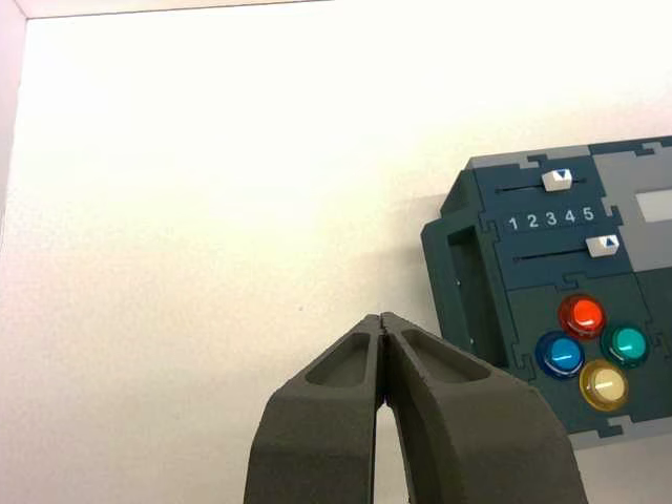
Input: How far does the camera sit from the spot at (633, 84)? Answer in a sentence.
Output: From the look of it, the spot at (633, 84) is 48.5 cm from the camera.
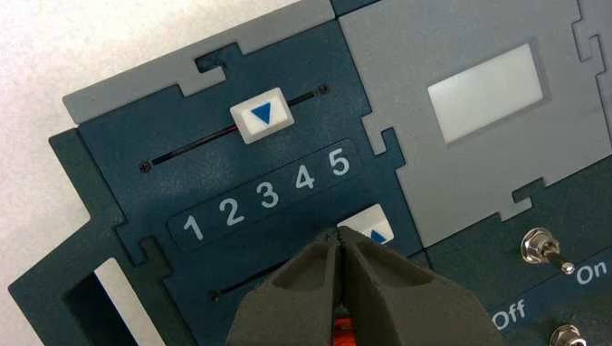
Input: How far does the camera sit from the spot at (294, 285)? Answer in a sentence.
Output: From the look of it, the spot at (294, 285) is 8.9 cm from the camera.
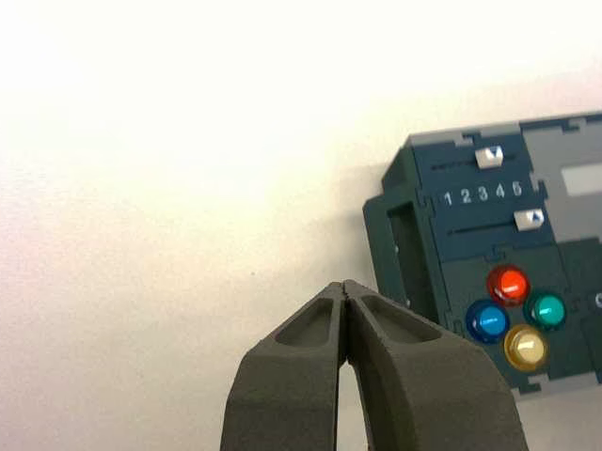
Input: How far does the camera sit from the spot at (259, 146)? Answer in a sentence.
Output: From the look of it, the spot at (259, 146) is 42.5 cm from the camera.
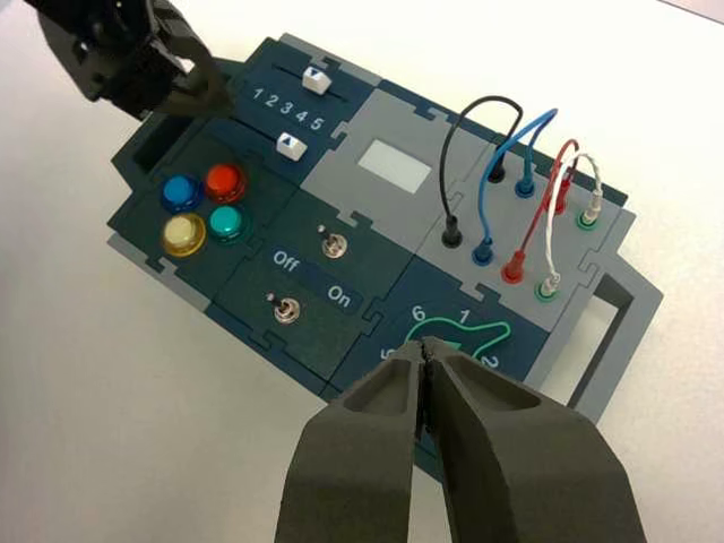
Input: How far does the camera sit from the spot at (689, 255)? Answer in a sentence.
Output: From the look of it, the spot at (689, 255) is 36.9 cm from the camera.
